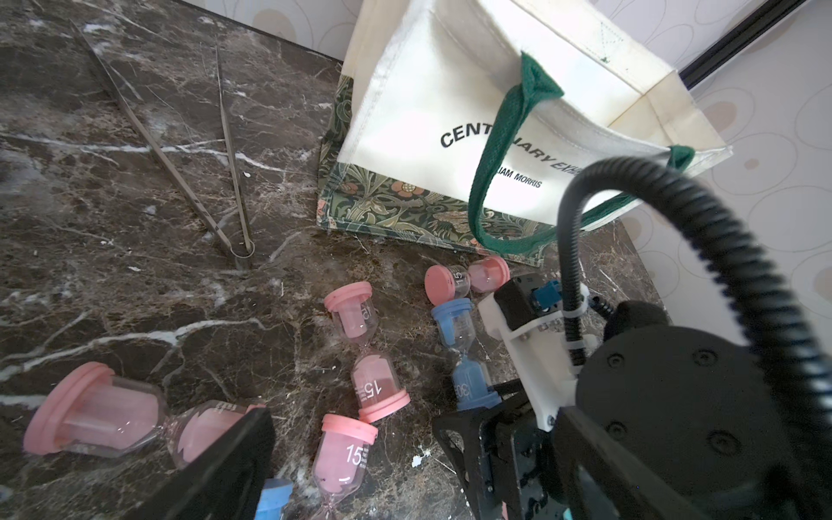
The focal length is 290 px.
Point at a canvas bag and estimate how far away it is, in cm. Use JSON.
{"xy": [446, 62], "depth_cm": 18.6}
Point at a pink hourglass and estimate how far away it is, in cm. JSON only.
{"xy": [382, 396], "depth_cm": 22.9}
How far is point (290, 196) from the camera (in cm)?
30.3
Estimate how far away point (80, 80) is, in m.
0.256
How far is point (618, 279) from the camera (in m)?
0.551
